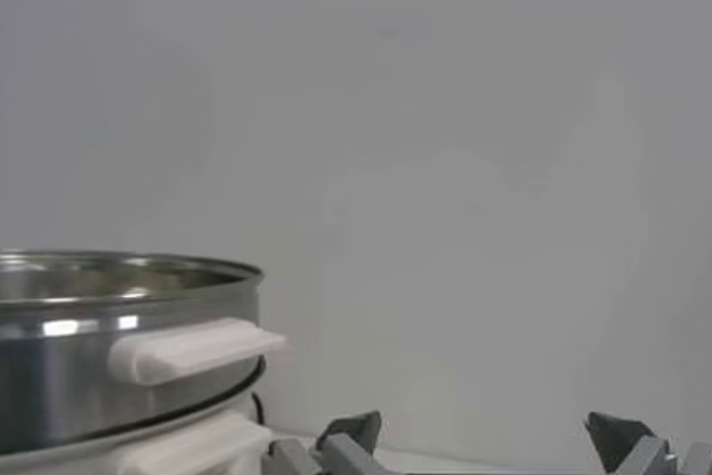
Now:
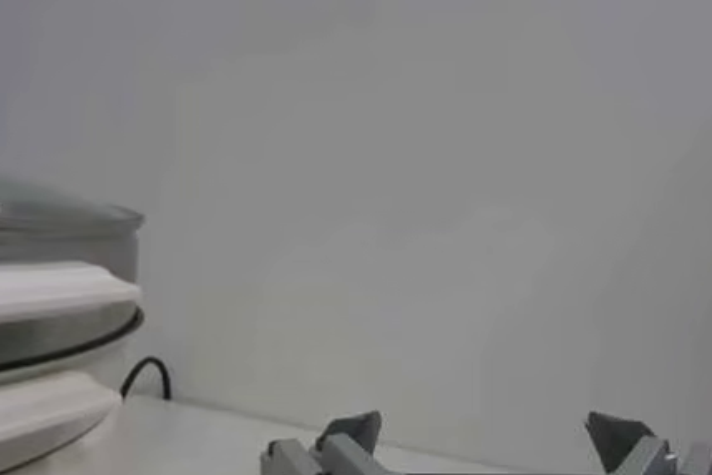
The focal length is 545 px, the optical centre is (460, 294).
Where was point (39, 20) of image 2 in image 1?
[136, 94]
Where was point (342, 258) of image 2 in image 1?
[419, 290]
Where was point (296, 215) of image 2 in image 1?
[374, 253]
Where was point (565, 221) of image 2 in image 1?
[628, 245]
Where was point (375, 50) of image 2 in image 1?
[441, 99]
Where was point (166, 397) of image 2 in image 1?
[261, 426]
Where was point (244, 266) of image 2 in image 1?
[329, 302]
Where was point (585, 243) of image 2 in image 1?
[648, 264]
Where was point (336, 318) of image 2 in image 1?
[416, 345]
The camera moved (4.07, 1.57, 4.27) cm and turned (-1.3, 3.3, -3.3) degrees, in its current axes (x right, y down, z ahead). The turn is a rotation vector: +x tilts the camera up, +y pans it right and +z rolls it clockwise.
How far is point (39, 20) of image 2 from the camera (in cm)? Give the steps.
Same point in image 1: (136, 94)
Lens distortion: small
Without the rotation = (136, 94) rotated by (1.3, -3.3, 3.3) degrees = (102, 52)
Disparity in x = 102 - 39 = 63 px
Pixels from centre = 102 - 460 = -358 px
Depth = (focal length * move right - pixels from centre * move ahead) / disparity = (545 * 4.07 - (-358) * 4.27) / 63 = (2218.15 - (-1528.66)) / 63 = 3746.81 / 63 = 59.5 cm
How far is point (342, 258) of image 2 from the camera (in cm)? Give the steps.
Same point in image 1: (419, 290)
Lens distortion: small
Without the rotation = (419, 290) rotated by (1.3, -3.3, 3.3) degrees = (388, 274)
Disparity in x = 388 - 342 = 46 px
Pixels from centre = 388 - 460 = -72 px
Depth = (focal length * move right - pixels from centre * move ahead) / disparity = (545 * 4.07 - (-72) * 4.27) / 46 = (2218.15 - (-307.44)) / 46 = 2525.59 / 46 = 54.9 cm
